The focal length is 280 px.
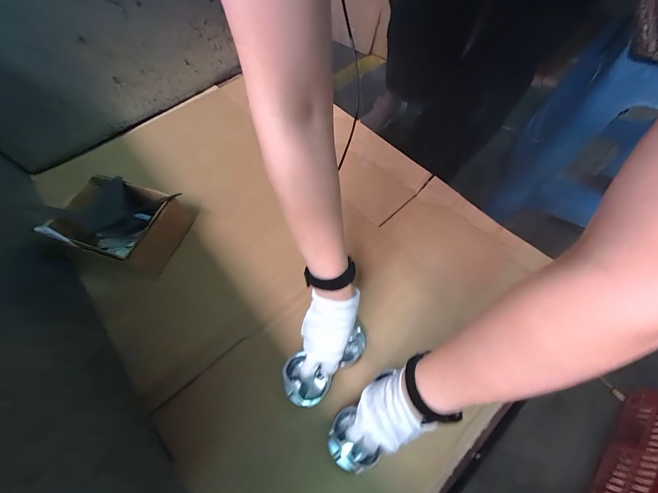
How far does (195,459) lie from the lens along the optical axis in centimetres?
42.7

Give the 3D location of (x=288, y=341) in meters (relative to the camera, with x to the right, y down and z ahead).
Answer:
(-0.072, 0.171, 0.510)

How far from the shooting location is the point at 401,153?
66.1 cm

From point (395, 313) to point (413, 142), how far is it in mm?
451

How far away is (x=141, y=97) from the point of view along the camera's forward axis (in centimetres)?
74.7

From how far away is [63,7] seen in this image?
1.796 feet

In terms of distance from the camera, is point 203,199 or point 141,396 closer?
point 141,396

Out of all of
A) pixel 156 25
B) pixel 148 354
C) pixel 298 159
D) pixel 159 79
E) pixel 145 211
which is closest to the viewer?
pixel 298 159

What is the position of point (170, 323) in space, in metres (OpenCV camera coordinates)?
(-0.308, 0.149, 0.551)

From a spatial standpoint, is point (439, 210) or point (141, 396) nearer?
point (141, 396)

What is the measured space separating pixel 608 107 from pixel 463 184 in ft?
1.057

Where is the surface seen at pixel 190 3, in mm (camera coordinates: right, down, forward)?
(-338, -594, 691)

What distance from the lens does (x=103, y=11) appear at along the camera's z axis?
0.600 m

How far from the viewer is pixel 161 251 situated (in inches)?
21.76

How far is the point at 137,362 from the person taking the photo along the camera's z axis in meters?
0.480

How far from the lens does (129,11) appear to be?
24.07 inches

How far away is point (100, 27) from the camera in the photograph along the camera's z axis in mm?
607

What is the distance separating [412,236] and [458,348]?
0.388m

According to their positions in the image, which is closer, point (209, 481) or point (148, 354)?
point (209, 481)

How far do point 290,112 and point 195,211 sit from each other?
1.615 feet

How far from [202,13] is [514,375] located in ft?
3.194

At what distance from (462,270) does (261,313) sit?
0.398 m

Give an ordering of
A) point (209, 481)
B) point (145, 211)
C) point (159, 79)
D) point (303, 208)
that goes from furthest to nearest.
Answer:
point (159, 79), point (145, 211), point (209, 481), point (303, 208)
